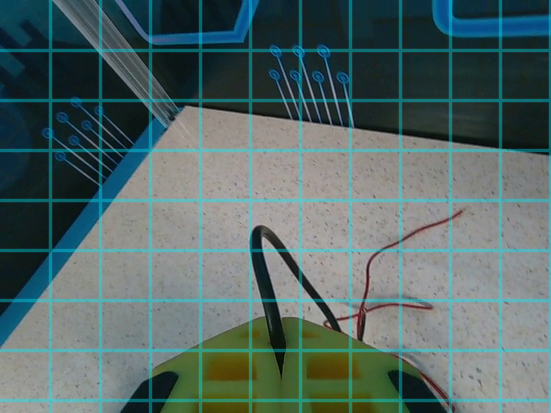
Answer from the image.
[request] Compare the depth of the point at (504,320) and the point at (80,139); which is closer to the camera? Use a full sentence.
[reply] The nearer to the camera, of the point at (504,320) and the point at (80,139), is the point at (504,320).
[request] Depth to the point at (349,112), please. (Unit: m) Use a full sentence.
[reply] The point at (349,112) sits 0.483 m from the camera.
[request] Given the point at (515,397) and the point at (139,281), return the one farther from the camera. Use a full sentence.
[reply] Comparing the point at (515,397) with the point at (139,281), the object at greater depth is the point at (139,281).
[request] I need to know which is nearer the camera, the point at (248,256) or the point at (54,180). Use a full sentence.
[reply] Of the point at (248,256) and the point at (54,180), the shallower in depth is the point at (248,256).
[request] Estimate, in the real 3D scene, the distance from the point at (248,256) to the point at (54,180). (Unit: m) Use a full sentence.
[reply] The Euclidean distance from the point at (248,256) to the point at (54,180) measures 0.405 m.
